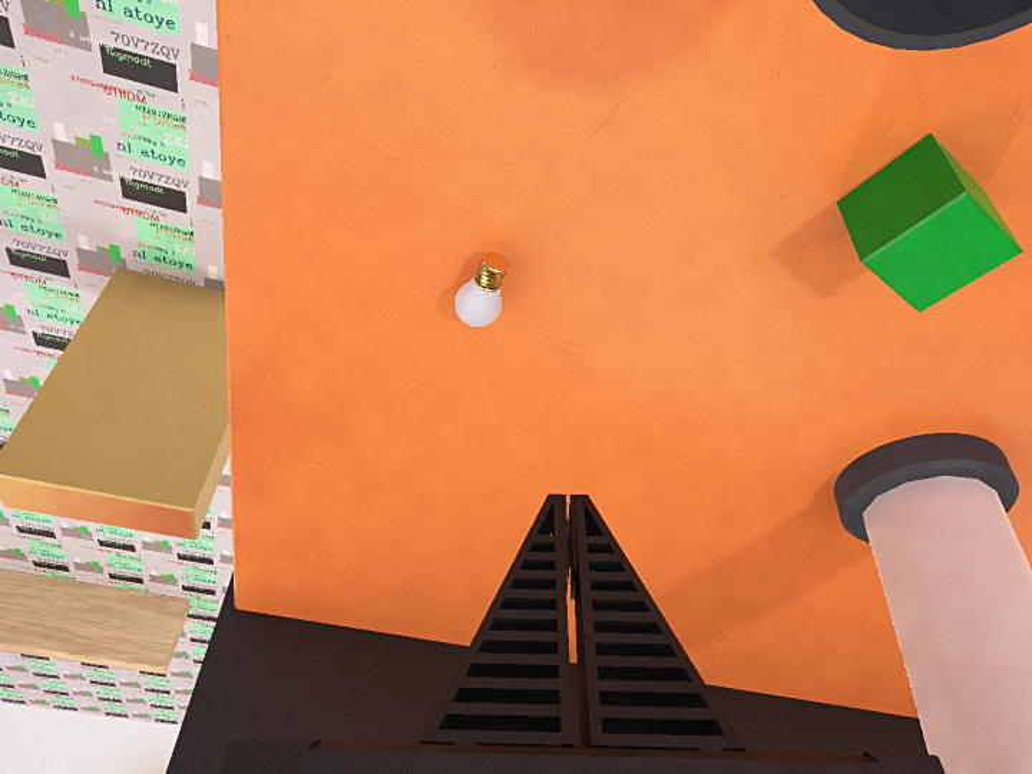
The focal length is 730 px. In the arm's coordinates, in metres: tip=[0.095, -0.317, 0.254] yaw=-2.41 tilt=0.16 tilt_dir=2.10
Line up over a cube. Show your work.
Cube: pixel (926, 225)
Where the gripper would land: (569, 128)
Error right in the image ~ 0.120 m
Error up in the image ~ -0.010 m
Image right, in the arm's axes = (cos(yaw), sin(yaw)) = (cos(-2.41), sin(-2.41)) = (-0.744, -0.668)
Image up, in the arm's axes = (-sin(yaw), cos(yaw)) = (0.668, -0.744)
Move = error right * image right + error up * image up = 0.120 * (-0.744, -0.668) + (-0.010) * (0.668, -0.744) = (-0.096, -0.073) m
Target = tip + move = (0.095, -0.317) + (-0.096, -0.073) = (-0.001, -0.390) m
Distance to move = sqrt((-0.096)**2 + (-0.073)**2) = 0.121 m
Lined up already (within 0.02 m)? 0.121 >= 0.02, so no
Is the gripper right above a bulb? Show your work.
Bulb: pixel (483, 291)
Where the gripper would land: (569, 128)
Error right in the image ~ -0.032 m
Error up in the image ~ -0.065 m
Image right, in the arm's axes = (cos(yaw), sin(yaw)) = (cos(-2.41), sin(-2.41)) = (-0.744, -0.668)
Image up, in the arm's axes = (-sin(yaw), cos(yaw)) = (0.668, -0.744)
Move = error right * image right + error up * image up = -0.032 * (-0.744, -0.668) + (-0.065) * (0.668, -0.744) = (-0.020, 0.070) m
Target = tip + move = (0.095, -0.317) + (-0.020, 0.070) = (0.075, -0.247) m
Distance to move = sqrt((-0.020)**2 + 0.070**2) = 0.073 m
Lined up (within 0.02 m)? 0.073 >= 0.02, so no
